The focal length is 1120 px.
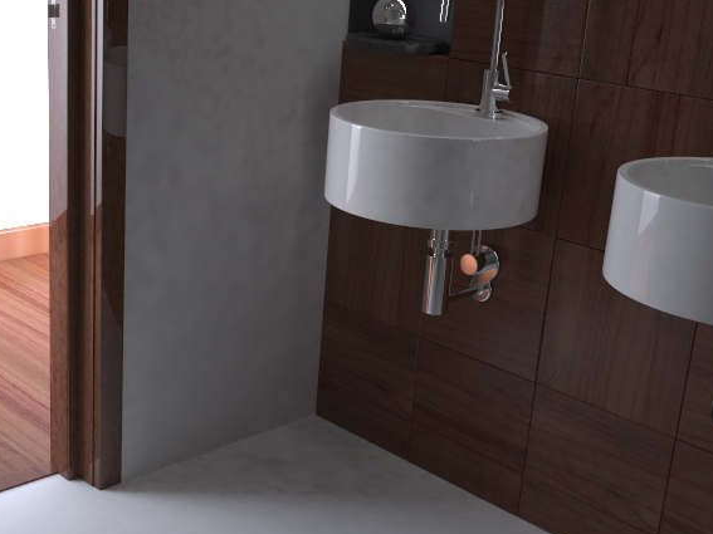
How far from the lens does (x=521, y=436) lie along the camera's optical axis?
2.43 meters

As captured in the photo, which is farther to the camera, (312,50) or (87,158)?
(312,50)

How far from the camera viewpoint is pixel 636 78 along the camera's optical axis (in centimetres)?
210

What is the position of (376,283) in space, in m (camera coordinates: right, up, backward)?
(0.05, -0.04, -2.65)

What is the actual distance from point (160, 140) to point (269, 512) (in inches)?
32.6

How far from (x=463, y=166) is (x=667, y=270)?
457 millimetres

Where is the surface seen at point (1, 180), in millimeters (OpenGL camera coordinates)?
(-1237, 304, -3800)

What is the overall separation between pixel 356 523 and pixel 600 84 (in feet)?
3.36

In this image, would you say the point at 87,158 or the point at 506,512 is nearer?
the point at 87,158

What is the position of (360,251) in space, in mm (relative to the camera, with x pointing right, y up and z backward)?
(8, 36, -2668)

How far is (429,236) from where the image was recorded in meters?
2.29

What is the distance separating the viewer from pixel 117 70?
2158mm

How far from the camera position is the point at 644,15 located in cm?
207

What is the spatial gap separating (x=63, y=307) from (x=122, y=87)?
0.49m

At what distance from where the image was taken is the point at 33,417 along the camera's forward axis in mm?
2703

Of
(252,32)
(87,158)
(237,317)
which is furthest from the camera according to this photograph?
(237,317)

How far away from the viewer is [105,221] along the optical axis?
223cm

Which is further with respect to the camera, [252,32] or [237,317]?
[237,317]

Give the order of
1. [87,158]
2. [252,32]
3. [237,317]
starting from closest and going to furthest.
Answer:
[87,158] < [252,32] < [237,317]

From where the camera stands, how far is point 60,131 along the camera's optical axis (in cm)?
222

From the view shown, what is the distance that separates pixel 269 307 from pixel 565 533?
83 centimetres

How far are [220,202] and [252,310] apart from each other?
298 mm

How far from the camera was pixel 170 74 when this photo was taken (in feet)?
7.40
